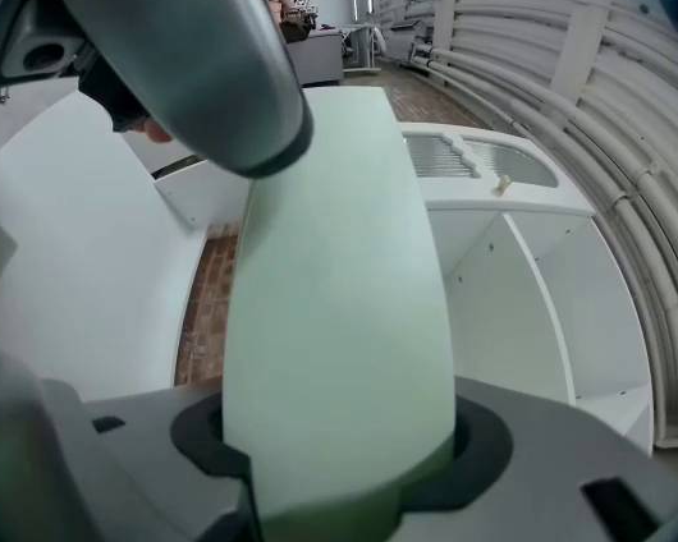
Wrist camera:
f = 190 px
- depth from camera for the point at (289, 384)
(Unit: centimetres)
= 4.7
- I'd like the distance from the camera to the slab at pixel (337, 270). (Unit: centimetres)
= 5.7
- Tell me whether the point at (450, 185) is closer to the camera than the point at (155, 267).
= Yes.
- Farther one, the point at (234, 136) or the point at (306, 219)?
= point at (306, 219)
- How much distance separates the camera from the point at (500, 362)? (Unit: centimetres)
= 26.2
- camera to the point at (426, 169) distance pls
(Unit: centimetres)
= 29.8
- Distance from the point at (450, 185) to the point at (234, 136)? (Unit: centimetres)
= 31.7
